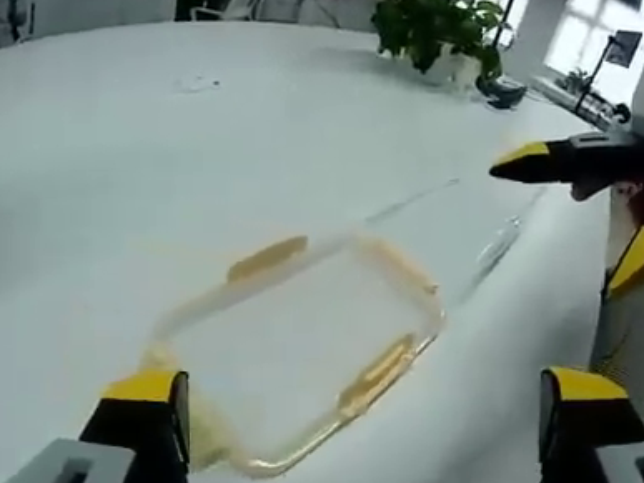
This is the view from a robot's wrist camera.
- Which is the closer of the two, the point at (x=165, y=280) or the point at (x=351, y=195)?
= point at (x=165, y=280)
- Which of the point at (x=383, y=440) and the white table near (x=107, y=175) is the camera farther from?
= white table near (x=107, y=175)
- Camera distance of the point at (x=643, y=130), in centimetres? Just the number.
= 17.0
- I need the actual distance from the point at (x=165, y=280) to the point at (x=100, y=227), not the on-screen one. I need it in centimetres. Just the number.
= 7.9
